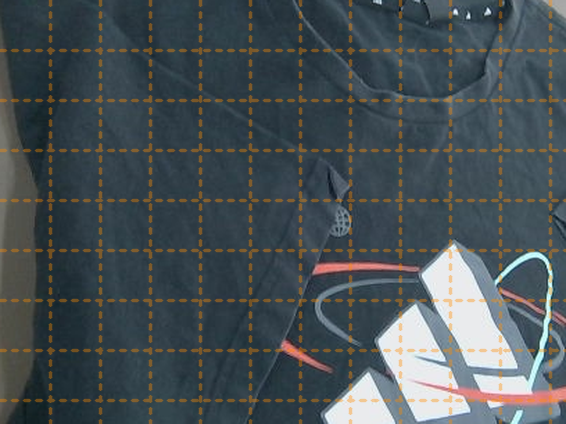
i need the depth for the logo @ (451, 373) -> 0.365 m
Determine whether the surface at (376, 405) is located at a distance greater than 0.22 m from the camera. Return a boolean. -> True
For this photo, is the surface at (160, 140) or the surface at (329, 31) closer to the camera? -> The surface at (160, 140)
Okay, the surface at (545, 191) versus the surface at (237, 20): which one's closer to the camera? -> The surface at (237, 20)
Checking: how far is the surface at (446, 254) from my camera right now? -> 0.385 m
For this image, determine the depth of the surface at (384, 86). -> 0.399 m
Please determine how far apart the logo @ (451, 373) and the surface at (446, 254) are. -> 0.071 m
